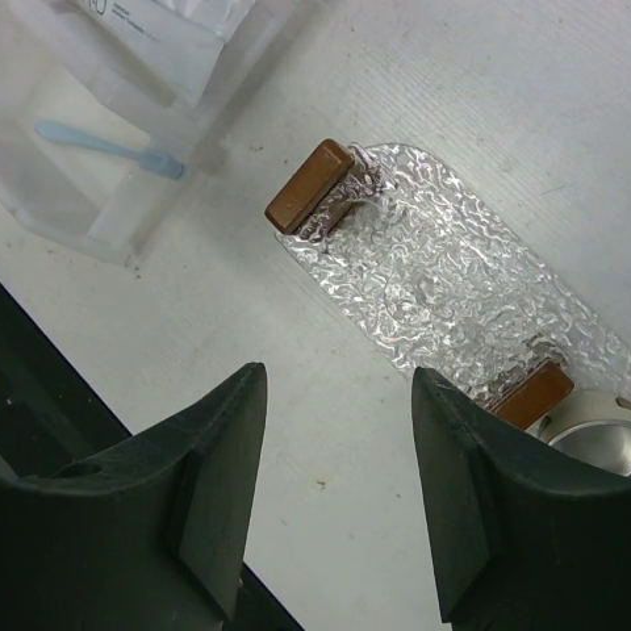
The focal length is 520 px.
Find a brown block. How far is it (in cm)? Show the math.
Position in the image: (330, 161)
Edges: (274, 224), (344, 147)
Span in pixels = sqrt((344 - 274)^2 + (224 - 147)^2) = 104 px
True span ≈ 5.9 cm
Depth = focal length * true span / span in pixels = 520 * 5.9 / 104 = 29.5 cm
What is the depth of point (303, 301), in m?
0.393
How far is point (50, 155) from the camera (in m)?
0.445
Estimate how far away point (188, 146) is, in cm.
37.7
